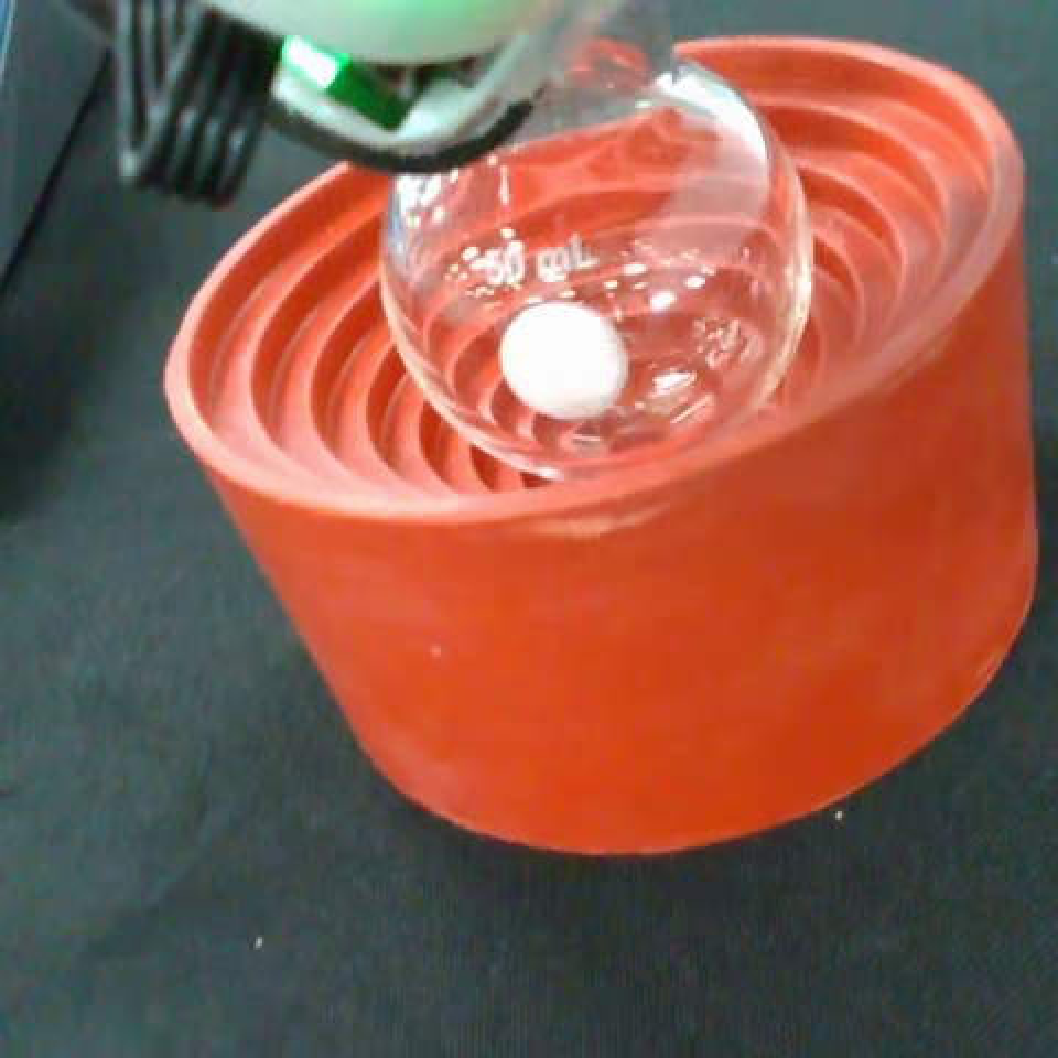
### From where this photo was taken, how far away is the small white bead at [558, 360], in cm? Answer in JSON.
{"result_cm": 13.8}

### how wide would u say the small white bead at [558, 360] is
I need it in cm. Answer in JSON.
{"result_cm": 1.3}

